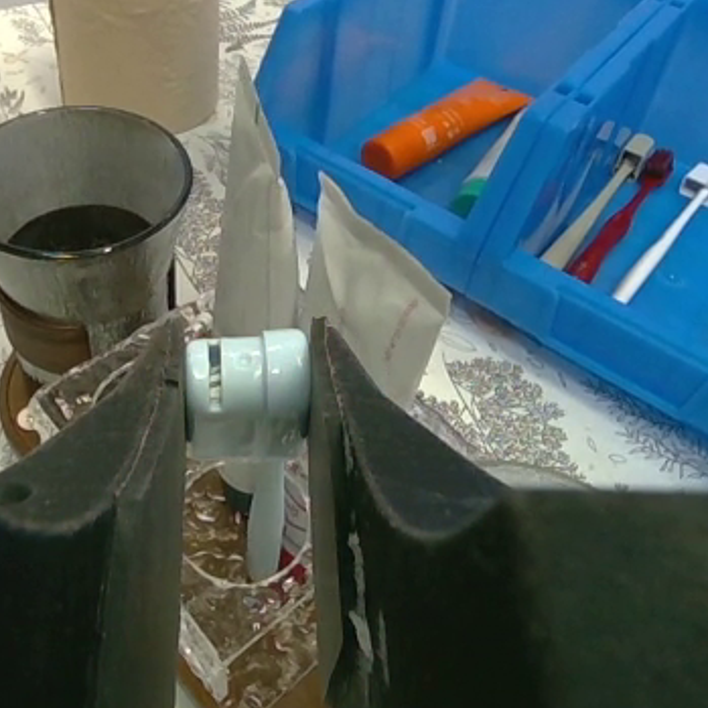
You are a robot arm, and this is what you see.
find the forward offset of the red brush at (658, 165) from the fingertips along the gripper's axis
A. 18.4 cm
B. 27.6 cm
B
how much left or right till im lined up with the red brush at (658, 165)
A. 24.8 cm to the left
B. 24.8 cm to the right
B
